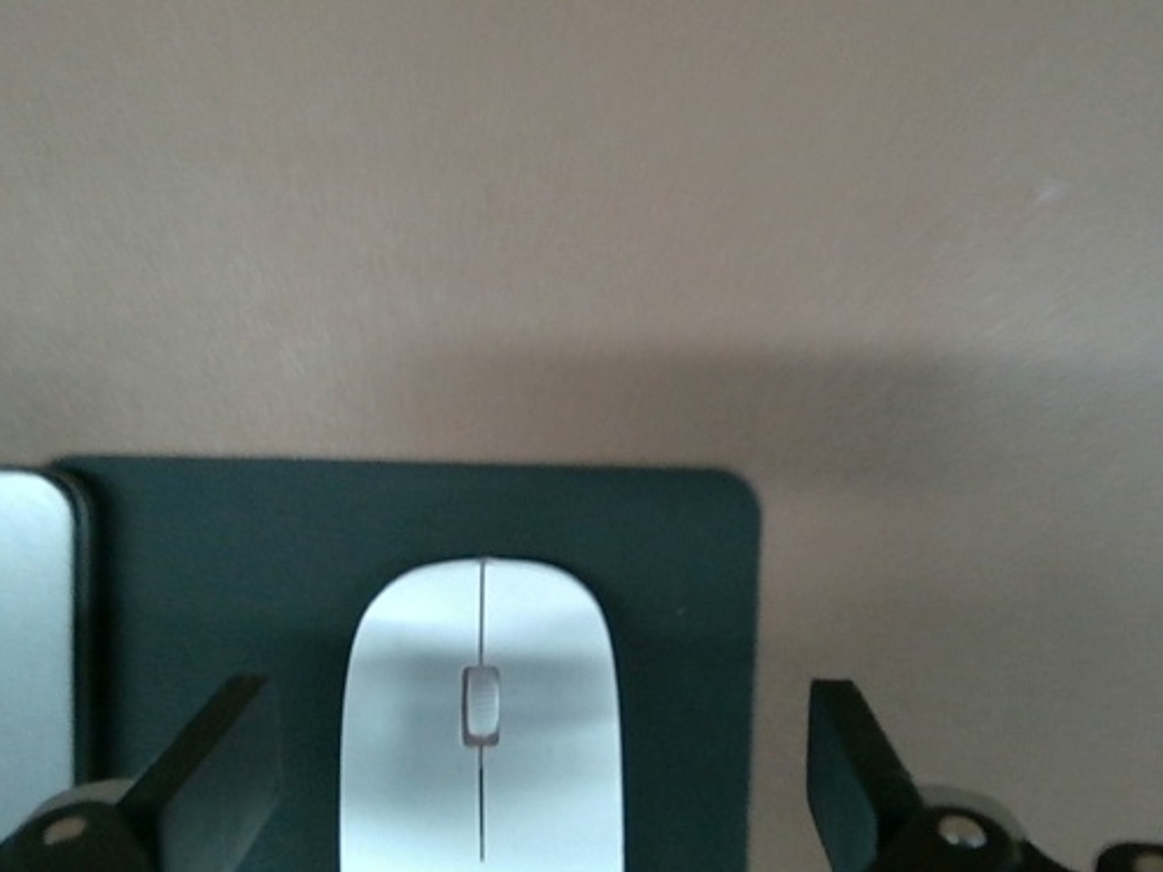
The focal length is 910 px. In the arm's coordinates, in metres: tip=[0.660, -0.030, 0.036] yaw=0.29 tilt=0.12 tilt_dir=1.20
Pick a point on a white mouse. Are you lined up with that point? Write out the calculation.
White mouse: at (481, 754)
Where the gripper would land: (541, 681)
Error right in the image ~ -0.013 m
Error up in the image ~ -0.016 m
Image right, in the arm's axes = (cos(yaw), sin(yaw)) = (cos(0.29), sin(0.29)) = (0.958, 0.286)
Image up, in the arm's axes = (-sin(yaw), cos(yaw)) = (-0.286, 0.958)
Move = error right * image right + error up * image up = -0.013 * (0.958, 0.286) + (-0.016) * (-0.286, 0.958) = (-0.008, -0.019) m
Target = tip + move = (0.660, -0.030) + (-0.008, -0.019) = (0.652, -0.049) m
Length of the move = sqrt((-0.008)**2 + (-0.019)**2) = 0.021 m
Lined up (within 0.02 m)? 0.021 >= 0.02, so no
